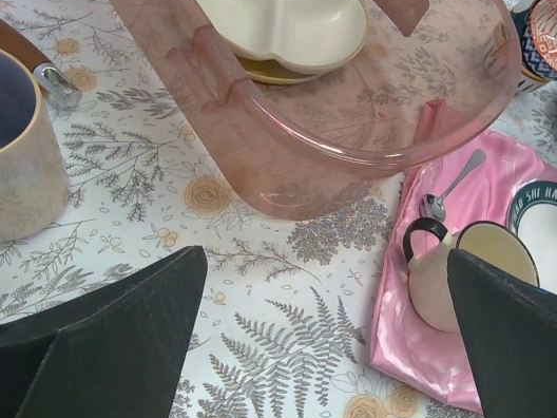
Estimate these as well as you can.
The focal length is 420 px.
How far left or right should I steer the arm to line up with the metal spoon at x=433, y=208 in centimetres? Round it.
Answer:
11 centimeters right.
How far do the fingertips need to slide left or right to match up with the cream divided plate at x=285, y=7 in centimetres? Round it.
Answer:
5 centimeters left.
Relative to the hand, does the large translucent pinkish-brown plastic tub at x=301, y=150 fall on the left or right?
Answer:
Left.
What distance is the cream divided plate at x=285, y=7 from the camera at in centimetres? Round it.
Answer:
Approximately 45 centimeters.
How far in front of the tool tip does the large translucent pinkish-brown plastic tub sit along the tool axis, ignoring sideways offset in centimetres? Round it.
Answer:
Approximately 10 centimeters.
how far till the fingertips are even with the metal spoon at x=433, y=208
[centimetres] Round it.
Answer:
Approximately 20 centimeters.
